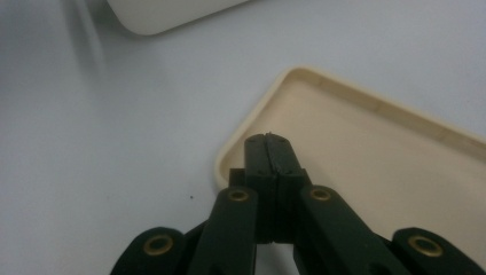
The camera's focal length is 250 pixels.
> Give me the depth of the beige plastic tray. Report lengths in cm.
Roughly 11.5 cm
